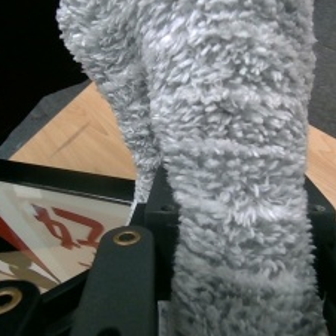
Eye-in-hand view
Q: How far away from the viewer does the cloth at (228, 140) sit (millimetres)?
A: The camera is 72 millimetres from the cloth at (228, 140).
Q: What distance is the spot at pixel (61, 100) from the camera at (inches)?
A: The depth is 57.8 inches.
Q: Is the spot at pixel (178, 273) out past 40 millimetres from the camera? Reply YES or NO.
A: YES.
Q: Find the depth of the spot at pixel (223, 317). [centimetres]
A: Its depth is about 7.1 centimetres.
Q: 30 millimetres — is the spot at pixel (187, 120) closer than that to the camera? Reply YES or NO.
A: NO.
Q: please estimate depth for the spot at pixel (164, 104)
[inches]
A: 3.1 inches from the camera.
